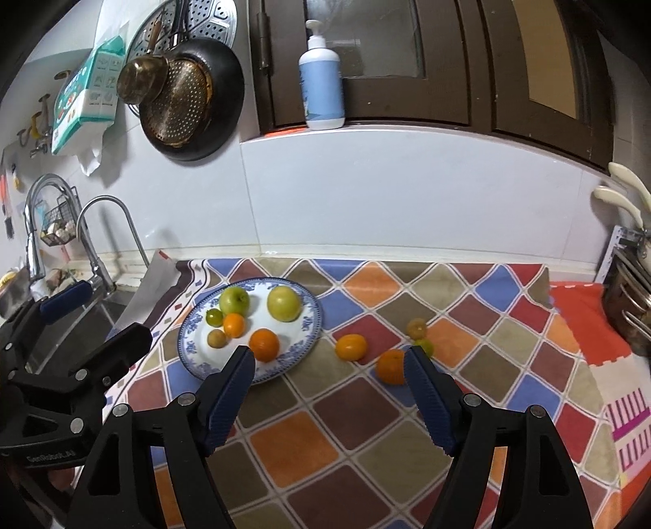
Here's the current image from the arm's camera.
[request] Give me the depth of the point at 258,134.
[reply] 0.380 m
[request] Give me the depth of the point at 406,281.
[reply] 0.383 m
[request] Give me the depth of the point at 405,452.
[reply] 0.190 m
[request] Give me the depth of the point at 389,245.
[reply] 0.399 m
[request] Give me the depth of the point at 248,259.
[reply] 0.433 m
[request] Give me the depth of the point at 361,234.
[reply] 0.398 m
